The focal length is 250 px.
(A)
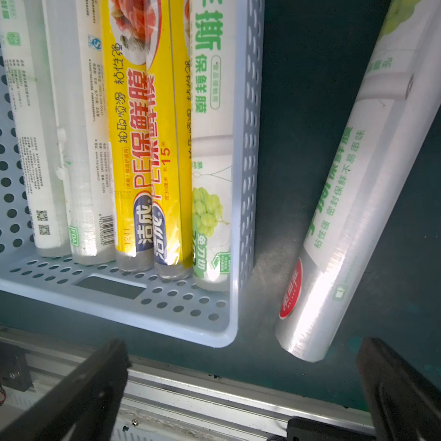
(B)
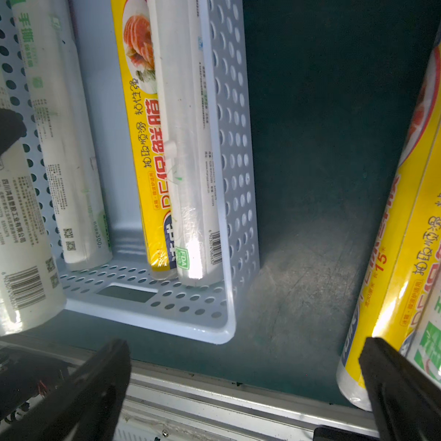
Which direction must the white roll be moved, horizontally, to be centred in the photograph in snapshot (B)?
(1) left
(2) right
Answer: (2) right
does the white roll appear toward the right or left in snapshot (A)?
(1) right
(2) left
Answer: (1) right
